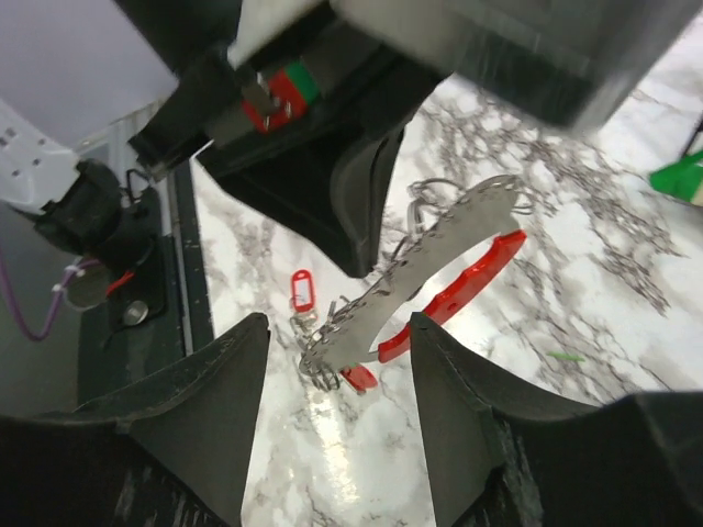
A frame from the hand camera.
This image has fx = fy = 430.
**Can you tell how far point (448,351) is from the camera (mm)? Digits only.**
103

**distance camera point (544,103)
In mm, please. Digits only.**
51

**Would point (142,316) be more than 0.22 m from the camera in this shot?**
yes

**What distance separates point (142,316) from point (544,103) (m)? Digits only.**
0.501

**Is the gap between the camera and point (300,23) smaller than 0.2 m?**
yes

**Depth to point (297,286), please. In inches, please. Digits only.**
17.5

